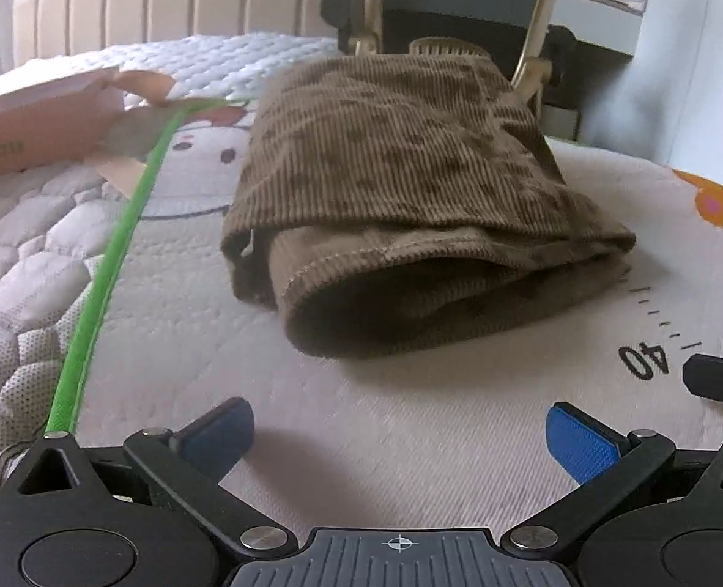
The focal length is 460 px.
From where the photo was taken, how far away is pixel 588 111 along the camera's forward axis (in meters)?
1.577

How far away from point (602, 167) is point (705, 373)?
266 mm

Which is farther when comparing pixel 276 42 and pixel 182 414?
pixel 276 42

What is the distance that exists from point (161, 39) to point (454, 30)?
104.7 centimetres

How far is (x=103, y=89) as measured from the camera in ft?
1.371

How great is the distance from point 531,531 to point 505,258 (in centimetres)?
14.4

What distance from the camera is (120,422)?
0.157m

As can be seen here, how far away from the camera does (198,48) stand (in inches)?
39.70

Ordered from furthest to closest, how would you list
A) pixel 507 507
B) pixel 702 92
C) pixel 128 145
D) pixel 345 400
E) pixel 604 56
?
1. pixel 604 56
2. pixel 702 92
3. pixel 128 145
4. pixel 345 400
5. pixel 507 507

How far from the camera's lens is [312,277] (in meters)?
0.167

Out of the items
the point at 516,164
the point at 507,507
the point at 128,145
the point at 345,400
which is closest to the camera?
the point at 507,507

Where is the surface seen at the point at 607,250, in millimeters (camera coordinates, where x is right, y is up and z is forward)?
(141, 25, 237)

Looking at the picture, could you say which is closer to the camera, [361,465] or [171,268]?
[361,465]

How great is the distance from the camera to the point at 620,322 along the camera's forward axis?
21.6cm

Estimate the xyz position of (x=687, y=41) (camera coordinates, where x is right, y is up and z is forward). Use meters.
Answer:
(0.885, 0.715, 0.895)

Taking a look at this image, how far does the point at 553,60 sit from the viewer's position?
3.172 feet

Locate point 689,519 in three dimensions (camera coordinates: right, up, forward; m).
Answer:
(0.051, -0.036, 0.053)

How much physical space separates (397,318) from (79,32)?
1.938 meters

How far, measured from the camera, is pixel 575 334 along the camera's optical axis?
8.17 inches

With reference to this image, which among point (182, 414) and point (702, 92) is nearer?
point (182, 414)

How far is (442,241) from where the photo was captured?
0.180m

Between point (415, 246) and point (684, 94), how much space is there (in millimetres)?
1268

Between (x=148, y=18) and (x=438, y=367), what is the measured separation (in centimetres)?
171.6
